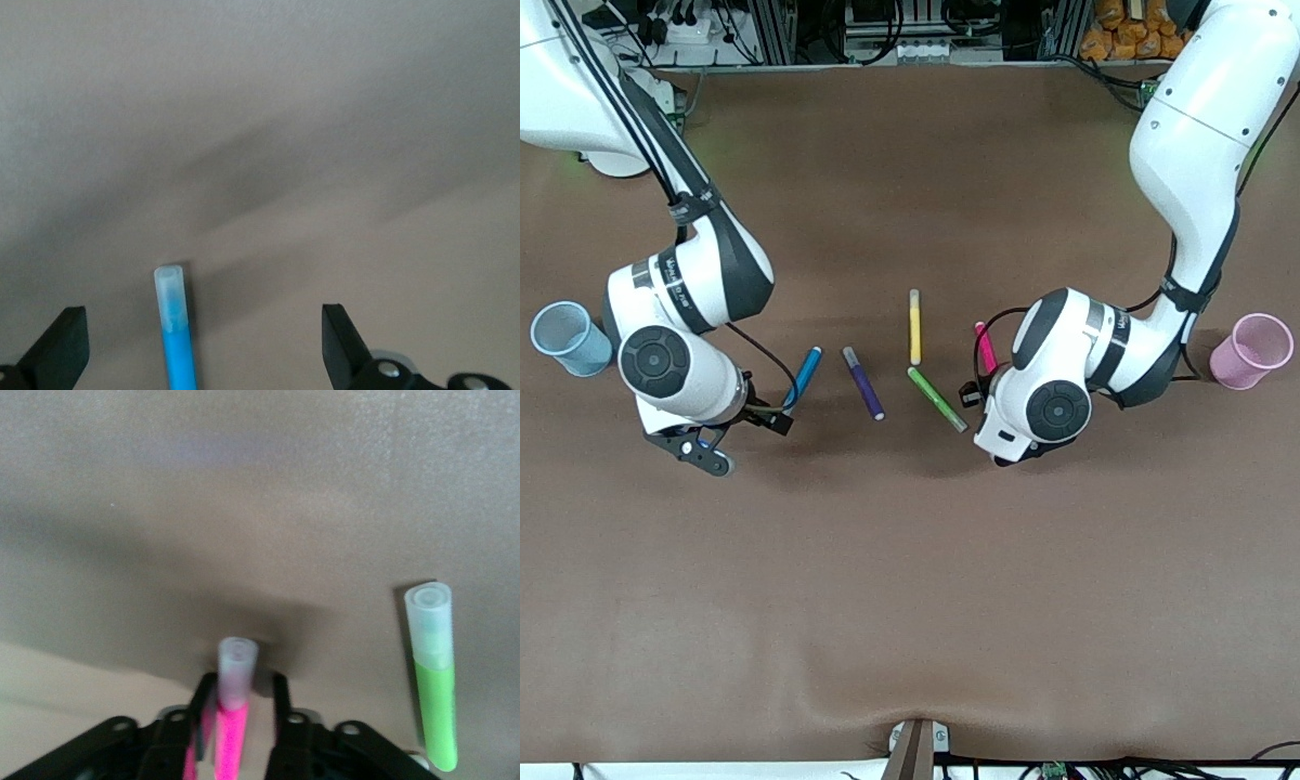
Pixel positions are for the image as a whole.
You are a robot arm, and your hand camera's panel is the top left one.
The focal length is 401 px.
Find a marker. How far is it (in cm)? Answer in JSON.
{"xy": [178, 342], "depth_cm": 22.7}
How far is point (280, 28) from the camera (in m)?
0.190
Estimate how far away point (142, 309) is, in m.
0.232
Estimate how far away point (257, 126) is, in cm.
20.3
